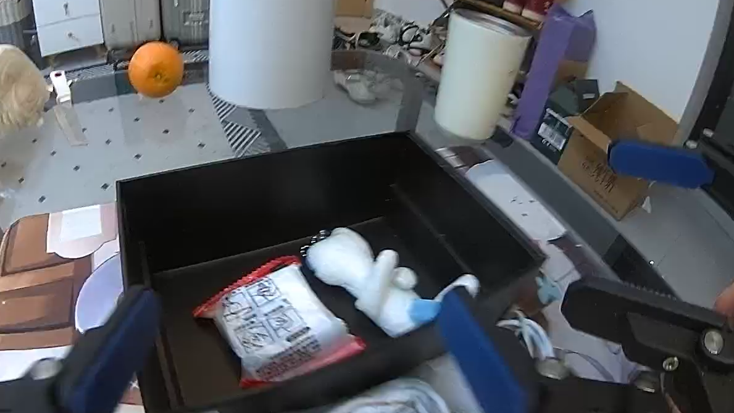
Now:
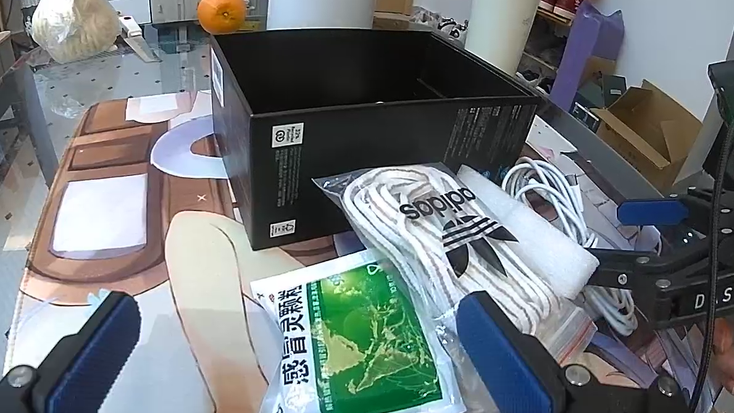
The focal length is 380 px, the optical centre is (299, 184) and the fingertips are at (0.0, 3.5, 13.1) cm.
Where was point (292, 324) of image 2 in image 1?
out of view
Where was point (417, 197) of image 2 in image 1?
out of view
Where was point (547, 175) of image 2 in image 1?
[535, 339]
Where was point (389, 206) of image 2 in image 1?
out of view
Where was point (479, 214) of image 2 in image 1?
out of view
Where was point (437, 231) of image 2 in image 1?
out of view
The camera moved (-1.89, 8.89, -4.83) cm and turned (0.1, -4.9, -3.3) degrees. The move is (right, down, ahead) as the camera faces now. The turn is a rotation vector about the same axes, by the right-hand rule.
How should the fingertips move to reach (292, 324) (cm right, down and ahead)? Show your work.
Same point in image 1: out of view, so can't triangulate
Estimated depth ≈ 13.7 cm
Right of the camera ≈ -0.3 cm
Down from the camera ≈ 5.3 cm
Offset = (right, down, depth) − fingertips = (-0.3, 5.3, 13.7) − (0.0, 3.5, 13.1) = (-0.3, 1.8, 0.6) cm
Would closing now pinch that exact spot? no
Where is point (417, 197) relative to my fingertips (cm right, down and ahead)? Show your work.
Same point in image 1: out of view, so can't triangulate
Estimated depth ≈ 15.5 cm
Right of the camera ≈ 5.0 cm
Down from the camera ≈ 0.6 cm
Offset = (right, down, depth) − fingertips = (5.0, 0.6, 15.5) − (0.0, 3.5, 13.1) = (5.0, -2.9, 2.4) cm
Would closing now pinch that exact spot? no
